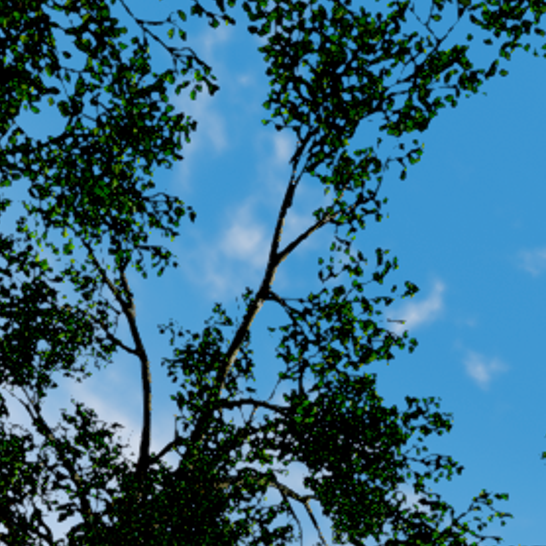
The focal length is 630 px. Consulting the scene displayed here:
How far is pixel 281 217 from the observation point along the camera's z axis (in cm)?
1903

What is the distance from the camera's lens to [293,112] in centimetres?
1837

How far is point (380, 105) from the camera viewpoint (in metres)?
17.4

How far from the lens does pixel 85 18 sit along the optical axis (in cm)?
738

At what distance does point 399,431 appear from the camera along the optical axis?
782 inches

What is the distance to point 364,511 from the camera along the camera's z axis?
815 inches

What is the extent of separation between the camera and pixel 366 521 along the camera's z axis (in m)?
20.7

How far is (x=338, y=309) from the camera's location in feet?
51.9
